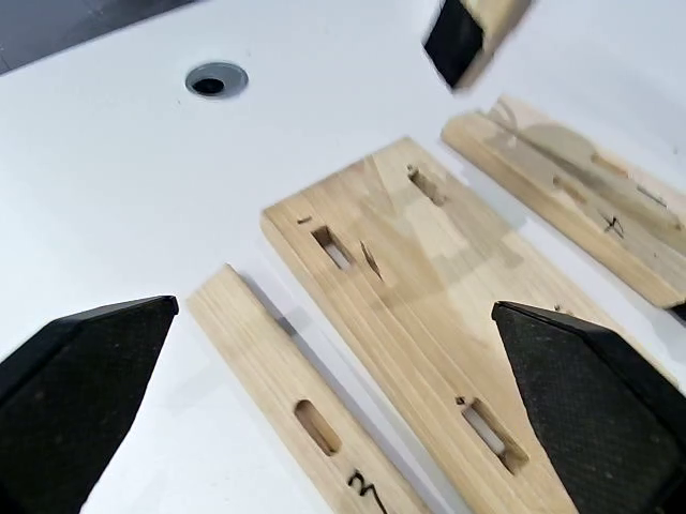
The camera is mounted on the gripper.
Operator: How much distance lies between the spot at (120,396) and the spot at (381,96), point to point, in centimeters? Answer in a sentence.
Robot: Going straight from the spot at (120,396) to the spot at (381,96) covers 34.1 centimeters.
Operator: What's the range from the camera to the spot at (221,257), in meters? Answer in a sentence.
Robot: The spot at (221,257) has a depth from the camera of 0.233 meters.
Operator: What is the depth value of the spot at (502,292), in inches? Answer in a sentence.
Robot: The spot at (502,292) is at a depth of 8.1 inches.
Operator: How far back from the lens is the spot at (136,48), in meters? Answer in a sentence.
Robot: The distance from the camera to the spot at (136,48) is 0.333 meters.
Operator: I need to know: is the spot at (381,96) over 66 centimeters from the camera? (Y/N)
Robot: N
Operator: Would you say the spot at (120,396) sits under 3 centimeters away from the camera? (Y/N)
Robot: N
